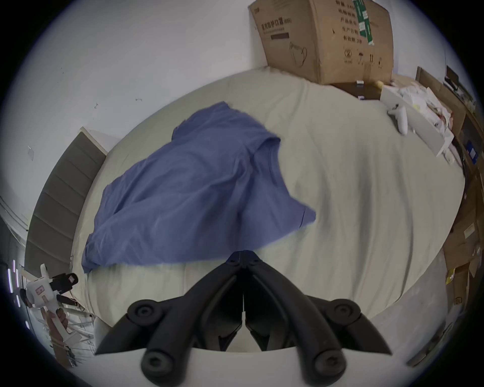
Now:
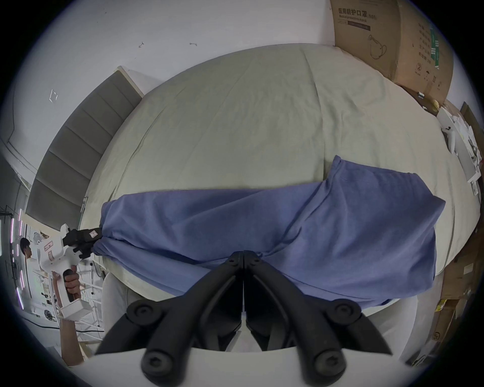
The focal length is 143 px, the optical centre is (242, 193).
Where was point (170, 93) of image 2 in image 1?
[121, 156]
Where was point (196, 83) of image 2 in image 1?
[138, 146]
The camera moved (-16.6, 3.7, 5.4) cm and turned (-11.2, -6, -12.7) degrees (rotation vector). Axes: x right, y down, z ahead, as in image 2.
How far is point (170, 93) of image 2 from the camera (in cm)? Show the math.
In image 1: (121, 156)
Lens distortion: too large to triangulate
Estimated depth ~ 50.3 cm
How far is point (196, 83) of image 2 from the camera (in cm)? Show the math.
In image 1: (138, 146)
Lens distortion: too large to triangulate
Estimated depth ~ 44.5 cm
